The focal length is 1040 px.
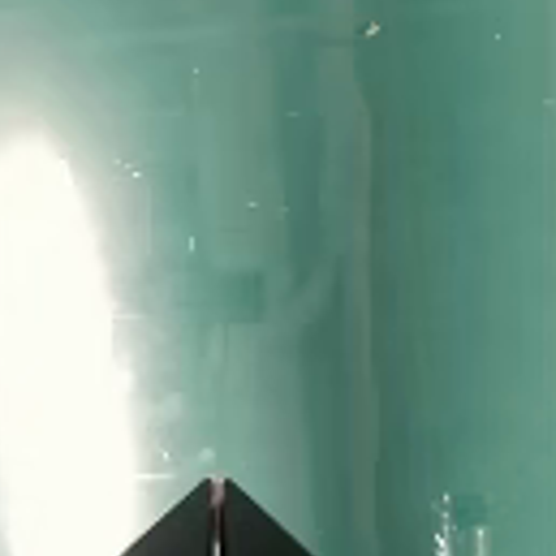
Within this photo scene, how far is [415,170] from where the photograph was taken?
277 mm

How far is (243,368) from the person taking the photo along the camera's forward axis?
280mm

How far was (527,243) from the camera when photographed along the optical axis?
0.915 feet

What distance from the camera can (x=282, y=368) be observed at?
280mm

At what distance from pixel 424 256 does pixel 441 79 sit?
4.6 cm

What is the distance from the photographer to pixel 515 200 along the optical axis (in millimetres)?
278

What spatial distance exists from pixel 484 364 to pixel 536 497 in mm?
40

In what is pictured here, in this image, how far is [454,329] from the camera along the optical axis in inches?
11.04

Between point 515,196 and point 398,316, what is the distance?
0.044 meters

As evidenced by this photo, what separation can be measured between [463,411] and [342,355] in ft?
0.119

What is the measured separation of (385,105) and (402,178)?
0.020m

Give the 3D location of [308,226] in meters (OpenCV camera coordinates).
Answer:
(0.008, -0.014, 0.277)

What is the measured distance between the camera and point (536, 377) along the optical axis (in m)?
0.282

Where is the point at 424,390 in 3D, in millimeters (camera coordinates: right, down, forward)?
(40, 30, 282)

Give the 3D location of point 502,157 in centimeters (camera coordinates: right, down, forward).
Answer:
(5.8, -3.1, 27.7)

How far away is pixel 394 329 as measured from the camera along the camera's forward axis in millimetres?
280

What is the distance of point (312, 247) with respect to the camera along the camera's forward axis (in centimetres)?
27.8

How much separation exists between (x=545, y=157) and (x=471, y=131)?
20 millimetres
